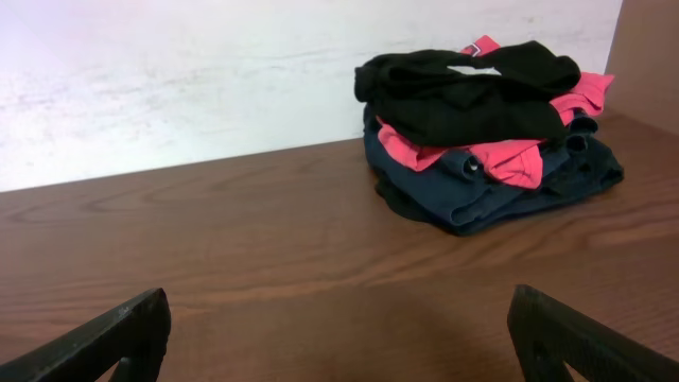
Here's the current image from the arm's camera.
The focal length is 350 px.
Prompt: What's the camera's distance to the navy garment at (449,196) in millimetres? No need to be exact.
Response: About 346mm.

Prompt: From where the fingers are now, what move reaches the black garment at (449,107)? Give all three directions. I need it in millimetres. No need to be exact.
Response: 110mm to the right / 4mm up / 272mm forward.

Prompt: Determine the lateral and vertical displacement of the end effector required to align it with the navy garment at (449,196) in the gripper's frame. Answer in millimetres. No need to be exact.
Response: 112mm to the right / 79mm down.

